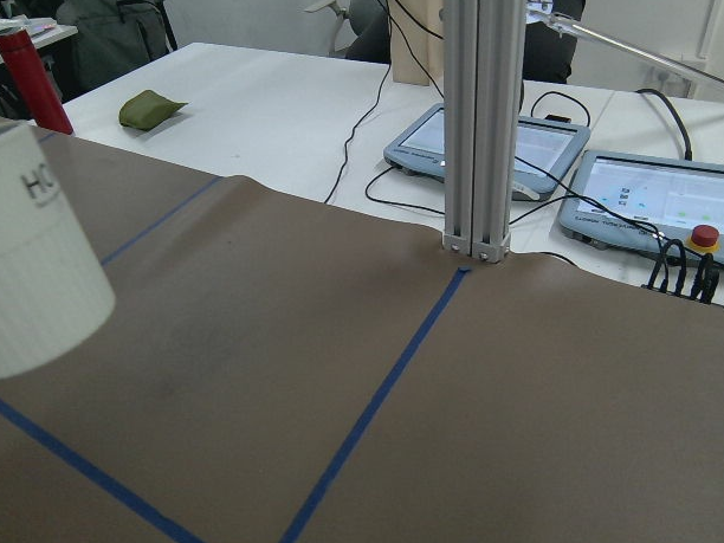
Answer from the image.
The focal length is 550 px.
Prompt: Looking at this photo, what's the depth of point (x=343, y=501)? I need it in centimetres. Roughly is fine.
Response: 40

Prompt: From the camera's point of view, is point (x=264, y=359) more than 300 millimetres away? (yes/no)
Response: Yes.

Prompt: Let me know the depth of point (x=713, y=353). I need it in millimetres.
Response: 469

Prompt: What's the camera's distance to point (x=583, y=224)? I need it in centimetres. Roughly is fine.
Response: 74

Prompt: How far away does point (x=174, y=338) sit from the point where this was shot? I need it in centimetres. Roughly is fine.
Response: 55

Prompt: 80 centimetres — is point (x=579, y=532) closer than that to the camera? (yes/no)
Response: Yes.

